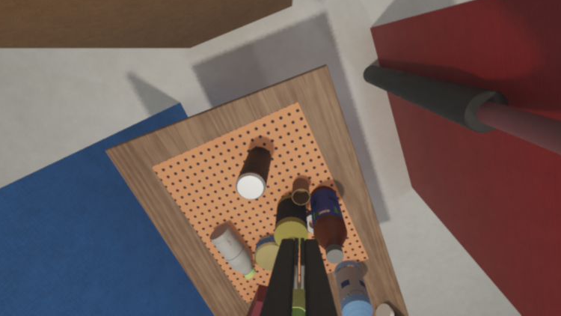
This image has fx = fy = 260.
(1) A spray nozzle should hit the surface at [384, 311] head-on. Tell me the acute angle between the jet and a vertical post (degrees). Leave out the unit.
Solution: 90
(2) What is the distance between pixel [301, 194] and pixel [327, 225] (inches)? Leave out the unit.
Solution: 5.3
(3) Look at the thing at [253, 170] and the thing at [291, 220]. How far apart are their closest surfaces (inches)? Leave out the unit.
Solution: 3.4
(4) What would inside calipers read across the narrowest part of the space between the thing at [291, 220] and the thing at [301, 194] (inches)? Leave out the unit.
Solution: 0.3
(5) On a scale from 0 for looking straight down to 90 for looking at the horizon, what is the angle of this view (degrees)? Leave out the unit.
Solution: 24
